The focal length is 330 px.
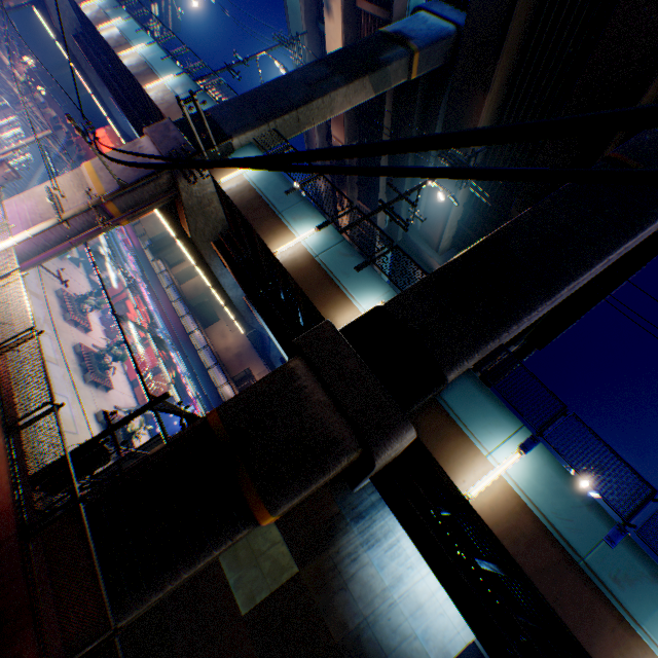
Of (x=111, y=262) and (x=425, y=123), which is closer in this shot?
(x=425, y=123)

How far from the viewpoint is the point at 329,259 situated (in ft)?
39.9

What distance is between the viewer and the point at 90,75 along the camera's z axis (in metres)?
33.7

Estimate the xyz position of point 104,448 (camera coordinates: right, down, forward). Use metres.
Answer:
(-7.25, 3.87, 10.62)

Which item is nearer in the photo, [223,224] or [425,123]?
[223,224]

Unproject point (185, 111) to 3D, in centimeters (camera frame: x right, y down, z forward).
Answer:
(-421, -638, 966)

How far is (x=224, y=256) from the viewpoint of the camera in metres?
17.2

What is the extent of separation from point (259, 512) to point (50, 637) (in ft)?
13.3

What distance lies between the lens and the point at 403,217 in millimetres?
29500

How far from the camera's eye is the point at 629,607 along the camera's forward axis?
23.5ft

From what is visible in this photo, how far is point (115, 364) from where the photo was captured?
32844mm

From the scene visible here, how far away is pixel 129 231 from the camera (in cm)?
4328

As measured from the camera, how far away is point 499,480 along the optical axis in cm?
848

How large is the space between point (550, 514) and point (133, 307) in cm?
4081

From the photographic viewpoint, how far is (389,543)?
15.4 m

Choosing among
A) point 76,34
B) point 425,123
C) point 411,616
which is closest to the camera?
point 411,616

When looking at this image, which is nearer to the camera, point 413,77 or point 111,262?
point 413,77

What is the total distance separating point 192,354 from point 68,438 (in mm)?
14497

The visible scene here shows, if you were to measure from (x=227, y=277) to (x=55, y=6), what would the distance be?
32438 millimetres

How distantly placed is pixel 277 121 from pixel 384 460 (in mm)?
15535

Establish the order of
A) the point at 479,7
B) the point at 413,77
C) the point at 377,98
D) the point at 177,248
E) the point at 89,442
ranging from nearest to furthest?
the point at 89,442
the point at 479,7
the point at 413,77
the point at 377,98
the point at 177,248

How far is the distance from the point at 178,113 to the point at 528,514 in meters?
22.6

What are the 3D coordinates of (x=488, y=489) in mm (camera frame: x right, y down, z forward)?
(4085, 4111, 8406)
